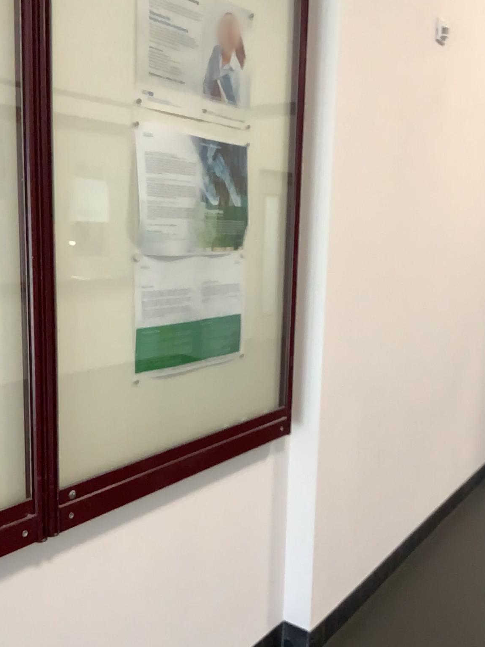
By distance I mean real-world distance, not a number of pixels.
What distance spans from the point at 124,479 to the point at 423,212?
1730 millimetres

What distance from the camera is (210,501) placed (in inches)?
77.0

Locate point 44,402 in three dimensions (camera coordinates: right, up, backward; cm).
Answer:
(-40, -16, -139)

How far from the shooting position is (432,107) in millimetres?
2703

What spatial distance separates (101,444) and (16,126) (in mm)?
707

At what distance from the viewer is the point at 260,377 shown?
2058mm

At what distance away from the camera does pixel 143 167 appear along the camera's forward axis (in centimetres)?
156

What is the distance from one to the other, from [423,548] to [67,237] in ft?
7.60

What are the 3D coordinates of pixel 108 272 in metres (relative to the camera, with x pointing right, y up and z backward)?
(-0.30, 0.11, -1.53)

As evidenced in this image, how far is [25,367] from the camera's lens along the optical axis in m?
1.37

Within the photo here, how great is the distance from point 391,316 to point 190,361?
1085 millimetres

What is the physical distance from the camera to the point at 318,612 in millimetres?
2373

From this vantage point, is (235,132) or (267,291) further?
(267,291)

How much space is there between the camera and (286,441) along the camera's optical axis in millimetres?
2229

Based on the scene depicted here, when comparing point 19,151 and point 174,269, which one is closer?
point 19,151

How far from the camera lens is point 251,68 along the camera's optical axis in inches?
72.7

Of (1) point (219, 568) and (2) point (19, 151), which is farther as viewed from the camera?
(1) point (219, 568)

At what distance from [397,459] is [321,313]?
3.31 feet

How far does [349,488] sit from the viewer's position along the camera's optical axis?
2470mm

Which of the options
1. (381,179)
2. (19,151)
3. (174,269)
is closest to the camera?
(19,151)

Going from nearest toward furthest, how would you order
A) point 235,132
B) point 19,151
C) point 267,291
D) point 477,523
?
point 19,151 < point 235,132 < point 267,291 < point 477,523

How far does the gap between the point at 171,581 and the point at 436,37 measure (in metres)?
2.18

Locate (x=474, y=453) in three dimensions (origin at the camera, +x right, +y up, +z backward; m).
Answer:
(1.30, -0.73, -3.80)
